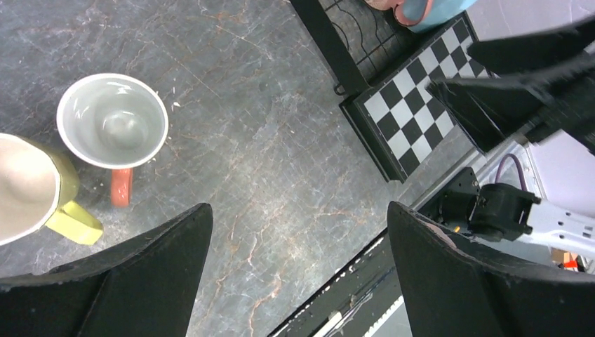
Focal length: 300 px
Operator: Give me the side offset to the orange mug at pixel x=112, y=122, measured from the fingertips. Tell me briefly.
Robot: Just about 206 mm left.
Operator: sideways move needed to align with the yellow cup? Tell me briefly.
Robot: That's 267 mm left.
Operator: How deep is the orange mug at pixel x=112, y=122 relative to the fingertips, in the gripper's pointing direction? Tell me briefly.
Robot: About 172 mm along the axis.
